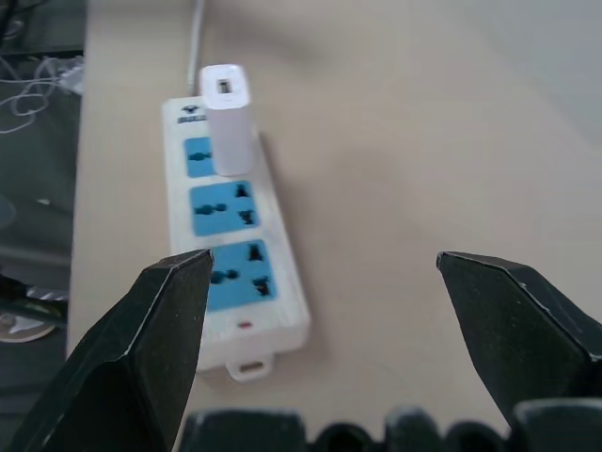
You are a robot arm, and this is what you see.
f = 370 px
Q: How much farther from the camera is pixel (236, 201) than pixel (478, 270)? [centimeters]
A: 12.1 cm
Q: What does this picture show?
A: It shows a gripper's view of a tabletop with a white power strip that has a white charger plugged into it.
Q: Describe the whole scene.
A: A white power strip with blue sockets lies on a light beige tabletop, with a white USB charger plugged into its far end. Black gripper jaws reach in from the bottom left and right of the view. Past the table's left edge there is a dark area with some white cables.
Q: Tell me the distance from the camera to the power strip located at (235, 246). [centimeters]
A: 18.8 cm
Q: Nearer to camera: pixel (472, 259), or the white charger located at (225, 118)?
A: pixel (472, 259)
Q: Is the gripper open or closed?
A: It is open.
